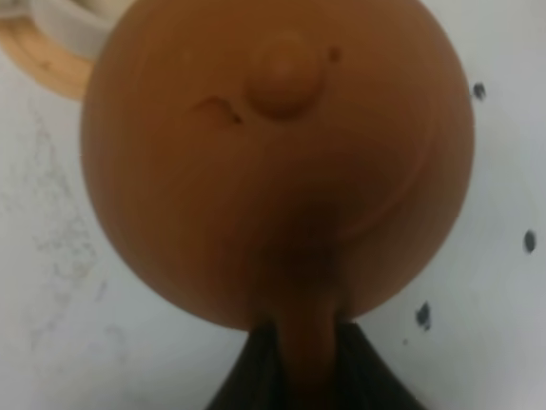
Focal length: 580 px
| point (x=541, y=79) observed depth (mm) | 286 |
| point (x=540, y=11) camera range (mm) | 288 |
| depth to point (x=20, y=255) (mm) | 187 |
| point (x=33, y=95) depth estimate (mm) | 189 |
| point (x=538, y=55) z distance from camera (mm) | 286 |
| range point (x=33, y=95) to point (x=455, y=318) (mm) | 192 |
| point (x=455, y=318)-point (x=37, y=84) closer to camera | point (x=37, y=84) |
